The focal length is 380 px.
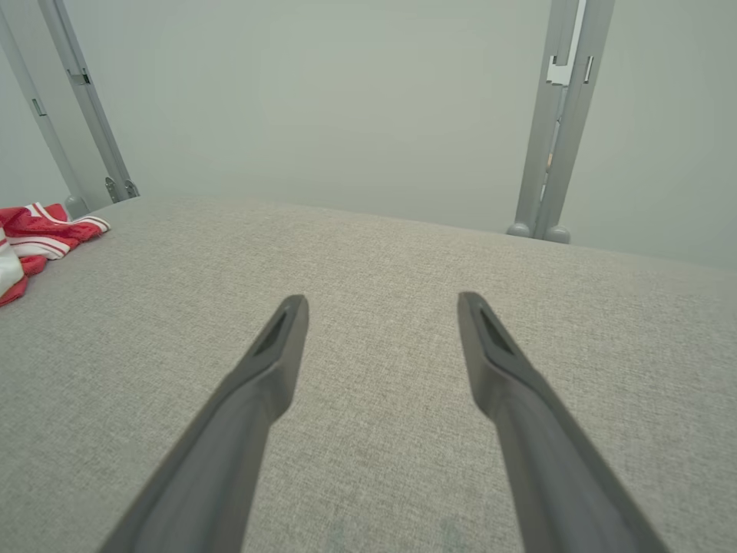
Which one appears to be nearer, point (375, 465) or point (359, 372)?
point (375, 465)

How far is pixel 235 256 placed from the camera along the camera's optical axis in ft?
1.181

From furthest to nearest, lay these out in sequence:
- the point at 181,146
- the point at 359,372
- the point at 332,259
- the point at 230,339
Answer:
the point at 181,146, the point at 332,259, the point at 230,339, the point at 359,372

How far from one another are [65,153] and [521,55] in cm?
98.3

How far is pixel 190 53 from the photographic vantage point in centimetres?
72.5

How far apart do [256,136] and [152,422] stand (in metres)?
0.683

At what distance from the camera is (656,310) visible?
0.274m

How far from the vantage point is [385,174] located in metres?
0.719

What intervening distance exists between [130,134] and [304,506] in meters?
1.018

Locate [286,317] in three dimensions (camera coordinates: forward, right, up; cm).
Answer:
(9.7, -2.1, -1.1)

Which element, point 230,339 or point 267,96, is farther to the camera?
point 267,96

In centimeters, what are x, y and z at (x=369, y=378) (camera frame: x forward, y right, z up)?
(23.0, 0.1, -6.2)

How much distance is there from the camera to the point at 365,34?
23.63 inches

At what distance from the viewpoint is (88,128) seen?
89.7cm

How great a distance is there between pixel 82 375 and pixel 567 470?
0.961ft

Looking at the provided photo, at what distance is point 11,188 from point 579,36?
3.577 feet

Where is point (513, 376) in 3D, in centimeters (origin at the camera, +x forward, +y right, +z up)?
(7.8, 3.0, -2.1)

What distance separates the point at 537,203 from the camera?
652 millimetres

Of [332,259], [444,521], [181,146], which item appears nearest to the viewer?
[444,521]

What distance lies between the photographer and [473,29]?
54.6cm

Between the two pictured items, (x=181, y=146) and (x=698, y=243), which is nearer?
(x=698, y=243)

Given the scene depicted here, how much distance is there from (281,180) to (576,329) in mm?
690

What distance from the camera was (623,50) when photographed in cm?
49.9
